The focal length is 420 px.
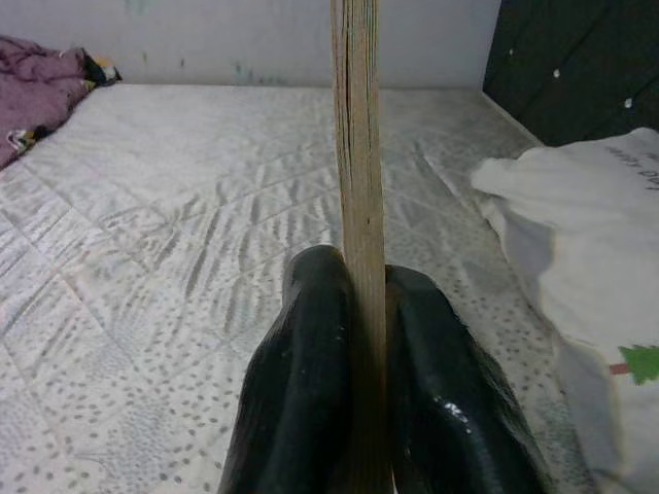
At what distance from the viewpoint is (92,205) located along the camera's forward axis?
0.805 metres

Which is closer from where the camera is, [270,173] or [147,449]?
[147,449]

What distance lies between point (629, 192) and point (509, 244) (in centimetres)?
17.8

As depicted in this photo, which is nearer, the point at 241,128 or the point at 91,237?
the point at 91,237

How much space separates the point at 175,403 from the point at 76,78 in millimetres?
1250

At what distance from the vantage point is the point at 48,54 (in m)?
1.357

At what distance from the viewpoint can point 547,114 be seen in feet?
3.562

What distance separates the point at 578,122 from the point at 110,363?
41.32 inches

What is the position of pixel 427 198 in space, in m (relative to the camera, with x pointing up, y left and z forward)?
(0.101, -0.196, 0.866)

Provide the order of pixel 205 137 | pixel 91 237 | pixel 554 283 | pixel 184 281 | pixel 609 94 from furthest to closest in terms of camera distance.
pixel 205 137 → pixel 609 94 → pixel 91 237 → pixel 184 281 → pixel 554 283

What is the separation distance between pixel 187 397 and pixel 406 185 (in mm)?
619

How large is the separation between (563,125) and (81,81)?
4.583 ft

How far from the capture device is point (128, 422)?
45.2 centimetres

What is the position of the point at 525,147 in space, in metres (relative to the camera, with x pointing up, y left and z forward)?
(0.259, -0.503, 1.089)

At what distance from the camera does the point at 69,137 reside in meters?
1.061

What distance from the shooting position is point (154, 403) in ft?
1.544

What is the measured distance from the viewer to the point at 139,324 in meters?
0.563

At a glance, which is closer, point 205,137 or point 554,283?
point 554,283

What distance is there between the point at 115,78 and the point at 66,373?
1234 millimetres

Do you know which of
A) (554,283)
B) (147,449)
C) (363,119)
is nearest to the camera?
(363,119)

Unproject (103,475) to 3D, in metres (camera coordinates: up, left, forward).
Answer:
(-0.225, 0.225, 0.408)

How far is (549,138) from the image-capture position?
3.532 ft

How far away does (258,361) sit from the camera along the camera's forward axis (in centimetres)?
6.7
